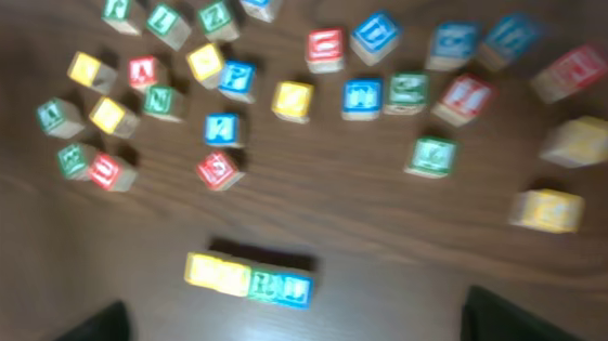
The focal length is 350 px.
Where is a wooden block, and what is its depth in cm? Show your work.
Position in the image: (547, 210)
Edge pixels: (516, 203), (579, 218)
Span in the image = sqrt((579 - 516)^2 + (218 - 203)^2) = 65 px
True span ≈ 5.5 cm
Distance = focal length * true span / span in the image = 350 * 5.5 / 65 = 29.6 cm
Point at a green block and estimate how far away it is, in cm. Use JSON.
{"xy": [212, 15], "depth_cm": 35.8}
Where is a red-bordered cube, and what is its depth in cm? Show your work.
Position in the image: (218, 171)
Edge pixels: (207, 158), (230, 185)
Span in the image = sqrt((230 - 207)^2 + (185 - 158)^2) = 35 px
True span ≈ 3.6 cm
Distance = focal length * true span / span in the image = 350 * 3.6 / 35 = 36.0 cm
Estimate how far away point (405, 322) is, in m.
0.342
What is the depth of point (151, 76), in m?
0.369
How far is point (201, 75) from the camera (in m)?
0.360
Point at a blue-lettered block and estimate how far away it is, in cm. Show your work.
Position in the image: (374, 39)
Edge pixels: (362, 22), (389, 52)
Span in the image = sqrt((389 - 362)^2 + (52 - 22)^2) = 40 px
True span ≈ 3.8 cm
Distance = focal length * true span / span in the image = 350 * 3.8 / 40 = 33.2 cm
